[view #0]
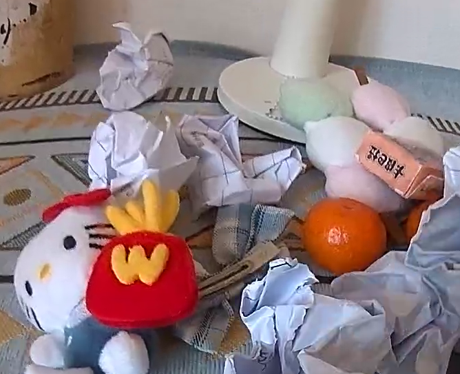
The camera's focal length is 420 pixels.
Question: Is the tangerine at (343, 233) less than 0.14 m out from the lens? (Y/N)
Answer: N

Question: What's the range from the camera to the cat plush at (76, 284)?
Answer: Approximately 0.139 m

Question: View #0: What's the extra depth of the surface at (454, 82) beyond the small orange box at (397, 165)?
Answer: Approximately 0.225 m

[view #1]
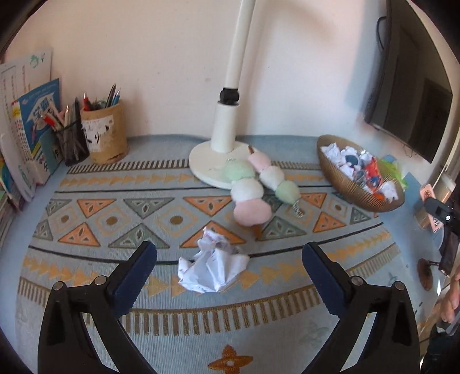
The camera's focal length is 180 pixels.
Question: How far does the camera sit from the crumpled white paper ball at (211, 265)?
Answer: Approximately 0.146 m

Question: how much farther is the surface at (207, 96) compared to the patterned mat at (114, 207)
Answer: Approximately 0.108 m

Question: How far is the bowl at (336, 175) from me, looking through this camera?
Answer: Approximately 0.284 m

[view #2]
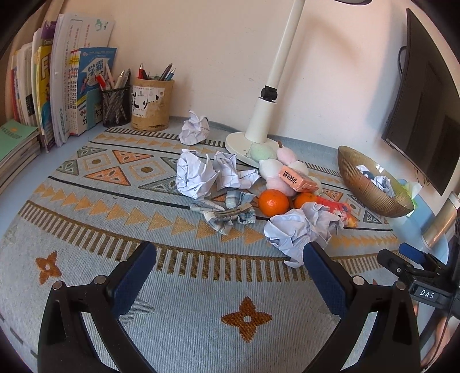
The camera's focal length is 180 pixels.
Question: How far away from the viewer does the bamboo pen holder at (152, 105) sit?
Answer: Approximately 0.317 m

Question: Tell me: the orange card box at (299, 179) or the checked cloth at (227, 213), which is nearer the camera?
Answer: The checked cloth

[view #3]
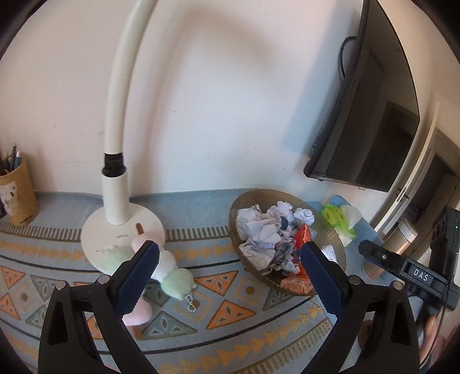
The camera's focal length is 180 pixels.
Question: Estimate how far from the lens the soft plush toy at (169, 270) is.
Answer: Approximately 0.226 m

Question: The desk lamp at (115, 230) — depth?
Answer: Approximately 0.255 m

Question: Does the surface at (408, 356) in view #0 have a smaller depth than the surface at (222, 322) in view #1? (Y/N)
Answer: Y

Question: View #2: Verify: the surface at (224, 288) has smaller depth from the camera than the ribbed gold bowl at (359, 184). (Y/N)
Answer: Y

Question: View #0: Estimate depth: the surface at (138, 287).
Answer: Approximately 0.130 m

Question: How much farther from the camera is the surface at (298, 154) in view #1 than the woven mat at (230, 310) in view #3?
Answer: 0.203 m

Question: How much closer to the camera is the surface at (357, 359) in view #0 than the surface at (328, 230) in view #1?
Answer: 0.161 m

